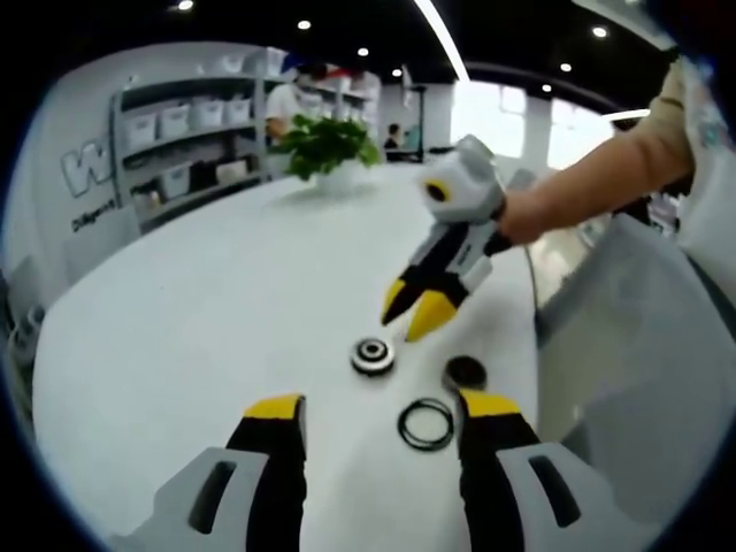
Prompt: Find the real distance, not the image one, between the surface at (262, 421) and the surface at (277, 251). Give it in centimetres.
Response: roughly 41.3 cm

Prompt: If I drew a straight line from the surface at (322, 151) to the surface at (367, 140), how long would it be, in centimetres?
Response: roughly 16.2 cm

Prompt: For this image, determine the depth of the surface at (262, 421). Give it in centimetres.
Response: roughly 7.7 cm

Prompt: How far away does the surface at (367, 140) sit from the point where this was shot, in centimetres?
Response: roughly 73.2 cm

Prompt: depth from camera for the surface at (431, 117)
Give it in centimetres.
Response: roughly 404.1 cm

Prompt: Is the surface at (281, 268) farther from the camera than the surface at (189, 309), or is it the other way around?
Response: the surface at (281, 268)

